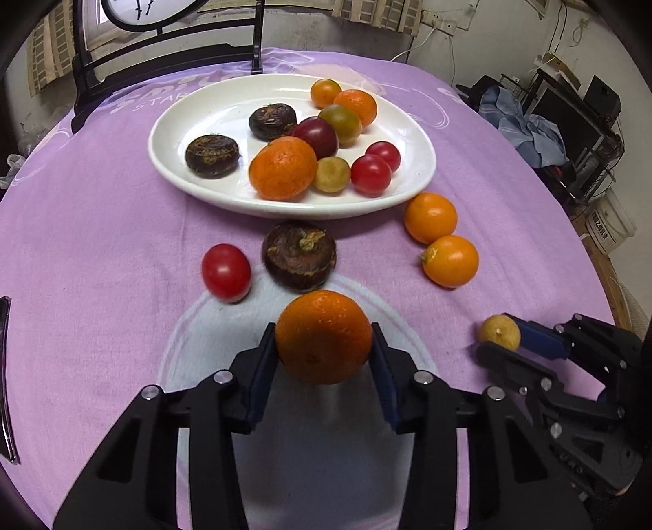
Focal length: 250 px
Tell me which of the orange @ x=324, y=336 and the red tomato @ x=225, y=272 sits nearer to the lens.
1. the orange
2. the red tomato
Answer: 1. the orange
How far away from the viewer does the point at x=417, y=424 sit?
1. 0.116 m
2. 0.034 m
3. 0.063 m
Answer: 3. 0.063 m
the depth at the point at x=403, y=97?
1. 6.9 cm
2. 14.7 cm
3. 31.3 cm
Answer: 3. 31.3 cm
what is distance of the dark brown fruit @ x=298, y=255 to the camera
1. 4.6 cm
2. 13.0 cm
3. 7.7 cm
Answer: 2. 13.0 cm
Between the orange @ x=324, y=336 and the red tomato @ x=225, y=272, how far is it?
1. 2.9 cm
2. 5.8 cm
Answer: 2. 5.8 cm
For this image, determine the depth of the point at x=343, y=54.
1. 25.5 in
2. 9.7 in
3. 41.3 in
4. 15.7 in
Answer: 4. 15.7 in
